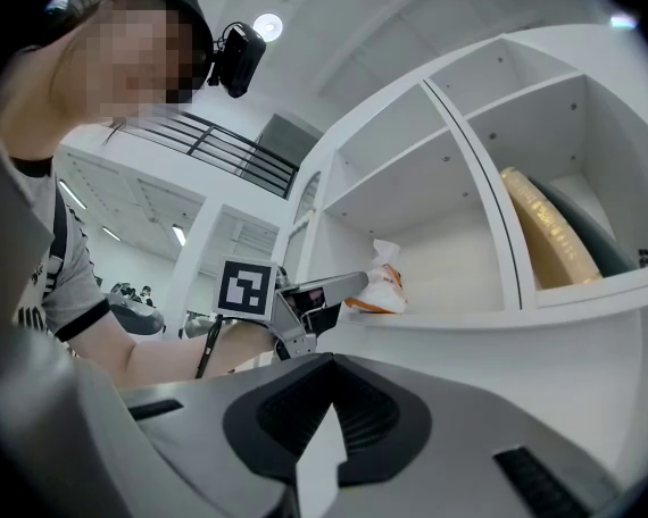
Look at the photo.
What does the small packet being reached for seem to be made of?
It seems to be made of thin, flexible plastic.
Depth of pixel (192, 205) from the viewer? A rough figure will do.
2262 millimeters
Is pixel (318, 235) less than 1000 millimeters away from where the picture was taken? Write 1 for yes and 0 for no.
1
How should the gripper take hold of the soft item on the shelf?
It should close gently around it, so that it doesn't crush or tear the wrapping.
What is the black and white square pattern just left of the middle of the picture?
It is a square printed marker, of the kind cameras use for tracking, fixed to a hand-held gripper.
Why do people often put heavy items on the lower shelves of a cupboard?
Heavy things are easier and safer to lift from low down, and they make the cupboard less likely to tip.
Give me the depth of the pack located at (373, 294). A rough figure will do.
230 millimeters
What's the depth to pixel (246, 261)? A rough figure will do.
166 millimeters
